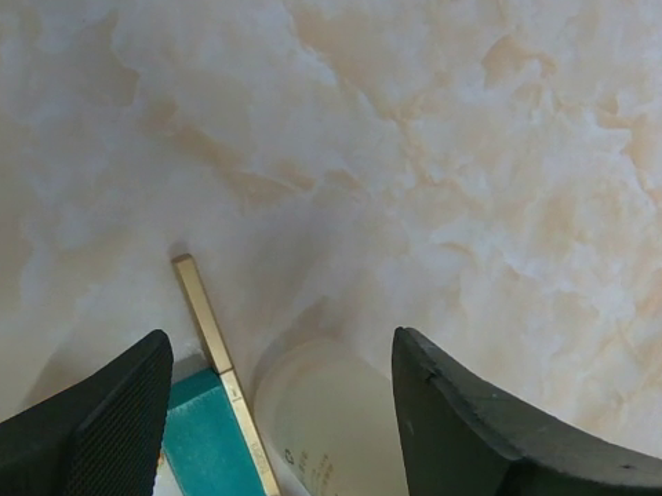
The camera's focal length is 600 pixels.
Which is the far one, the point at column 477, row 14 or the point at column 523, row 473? It's the point at column 477, row 14.
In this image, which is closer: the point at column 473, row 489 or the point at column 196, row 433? That would be the point at column 473, row 489.
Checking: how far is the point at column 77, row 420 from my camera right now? About 3.3 inches from the camera.
